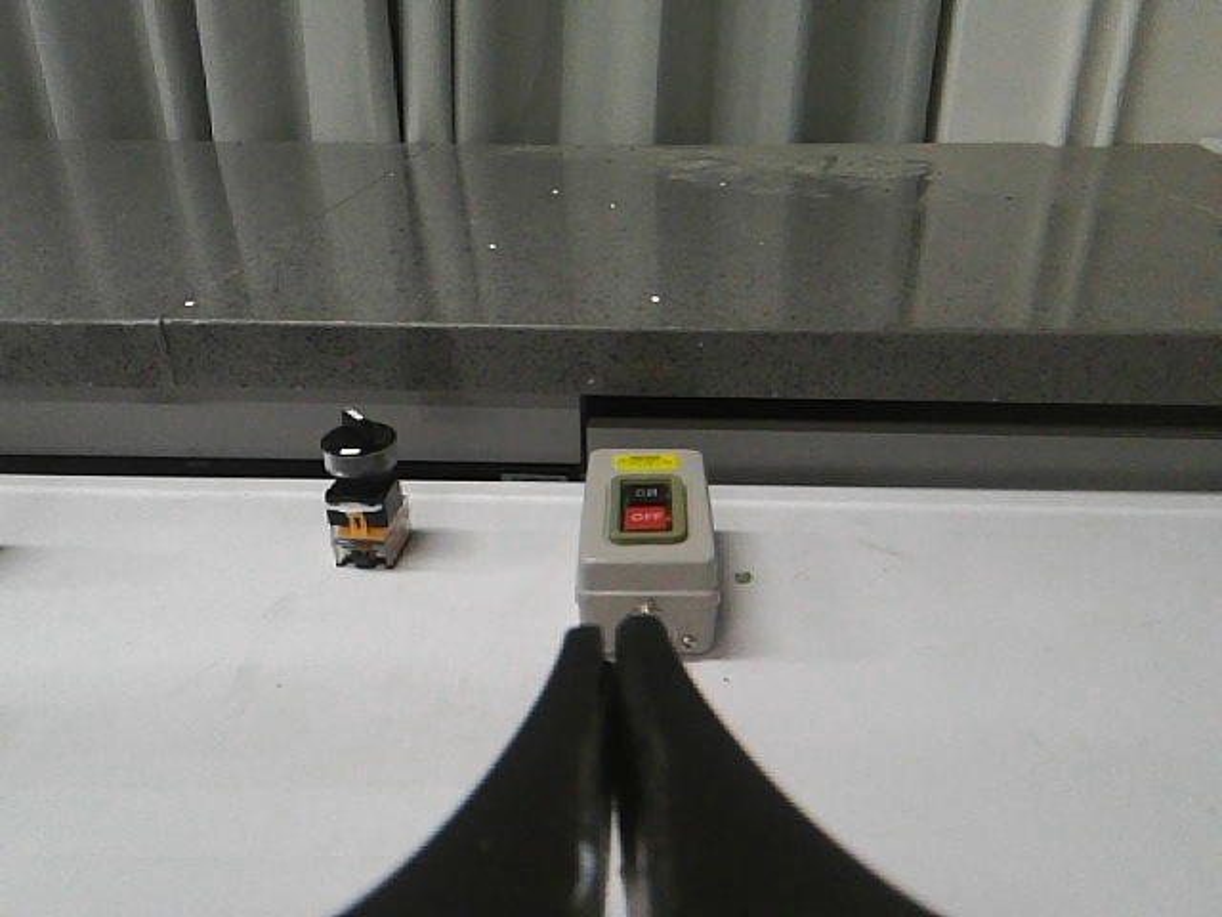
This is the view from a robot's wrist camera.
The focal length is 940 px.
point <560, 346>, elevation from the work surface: 86 mm
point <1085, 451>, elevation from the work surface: 23 mm
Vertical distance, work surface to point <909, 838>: 0 mm
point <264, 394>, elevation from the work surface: 52 mm
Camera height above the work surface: 260 mm
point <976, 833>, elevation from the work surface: 0 mm
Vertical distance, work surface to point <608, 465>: 50 mm
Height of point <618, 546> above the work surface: 49 mm
